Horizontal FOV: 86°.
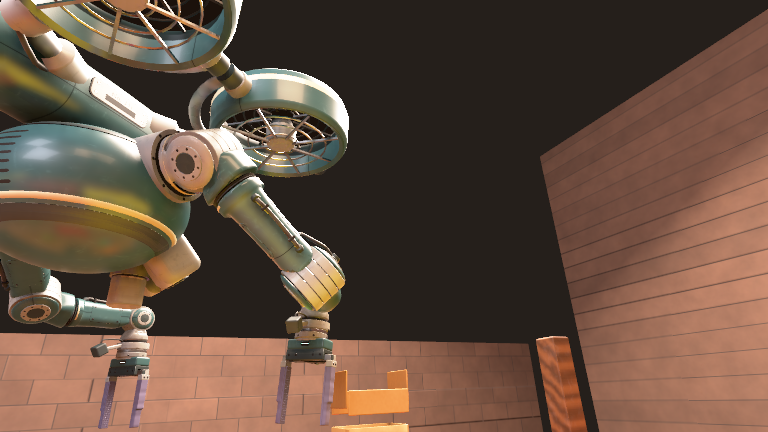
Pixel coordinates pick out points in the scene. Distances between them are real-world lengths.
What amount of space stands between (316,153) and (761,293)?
2.31 meters

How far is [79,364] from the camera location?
207.1 centimetres

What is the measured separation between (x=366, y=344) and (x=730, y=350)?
1984 mm

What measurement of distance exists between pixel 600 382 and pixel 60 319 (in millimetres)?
2845

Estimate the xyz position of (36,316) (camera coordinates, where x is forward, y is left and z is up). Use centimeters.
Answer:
(83.5, 69.9, -20.2)

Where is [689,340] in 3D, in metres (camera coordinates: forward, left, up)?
(2.229, -1.641, -0.669)

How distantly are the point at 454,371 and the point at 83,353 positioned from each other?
2.27m

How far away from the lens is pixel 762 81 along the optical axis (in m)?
2.10

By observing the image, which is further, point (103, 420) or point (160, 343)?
point (160, 343)

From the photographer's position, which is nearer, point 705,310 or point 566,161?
point 705,310

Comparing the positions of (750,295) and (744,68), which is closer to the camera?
(750,295)

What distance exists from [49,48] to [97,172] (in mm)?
183

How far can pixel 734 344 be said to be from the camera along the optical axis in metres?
2.05

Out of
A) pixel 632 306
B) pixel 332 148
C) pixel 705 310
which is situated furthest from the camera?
pixel 632 306

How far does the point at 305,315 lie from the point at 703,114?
2589mm

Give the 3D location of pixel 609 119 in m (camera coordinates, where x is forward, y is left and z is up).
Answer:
(2.865, -1.557, 0.666)

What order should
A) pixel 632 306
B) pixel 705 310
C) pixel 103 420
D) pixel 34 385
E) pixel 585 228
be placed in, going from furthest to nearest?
pixel 585 228 > pixel 632 306 > pixel 705 310 > pixel 34 385 > pixel 103 420

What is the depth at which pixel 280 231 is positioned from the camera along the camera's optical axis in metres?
0.61

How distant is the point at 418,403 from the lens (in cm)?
279.3

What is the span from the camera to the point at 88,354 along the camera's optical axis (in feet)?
6.89

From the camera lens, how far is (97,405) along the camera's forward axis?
2043 mm

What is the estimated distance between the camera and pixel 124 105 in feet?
2.17

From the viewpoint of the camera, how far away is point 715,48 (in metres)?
2.33
